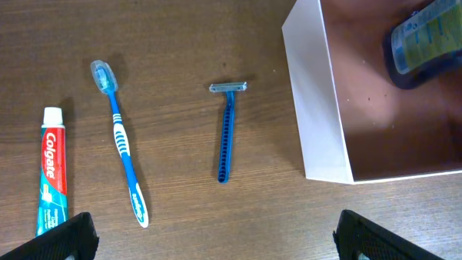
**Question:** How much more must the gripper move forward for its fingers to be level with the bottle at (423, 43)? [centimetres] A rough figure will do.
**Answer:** Around 20 cm to go.

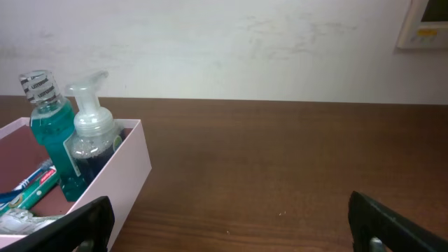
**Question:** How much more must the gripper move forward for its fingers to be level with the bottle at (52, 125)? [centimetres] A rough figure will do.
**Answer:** Around 17 cm to go.

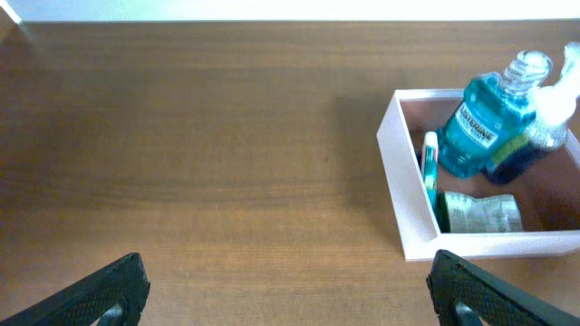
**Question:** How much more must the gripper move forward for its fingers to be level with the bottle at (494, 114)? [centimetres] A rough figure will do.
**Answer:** Around 24 cm to go.

